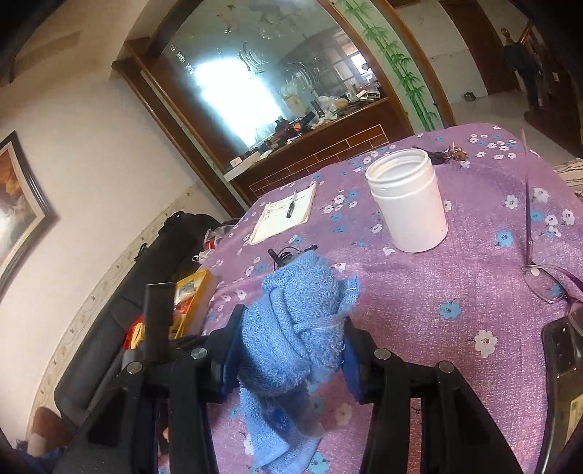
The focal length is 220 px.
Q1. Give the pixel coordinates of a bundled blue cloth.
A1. (295, 328)

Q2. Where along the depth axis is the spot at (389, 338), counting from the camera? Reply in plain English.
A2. Roughly 193 mm from the viewpoint.

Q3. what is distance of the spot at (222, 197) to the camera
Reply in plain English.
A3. It's about 1811 mm away.

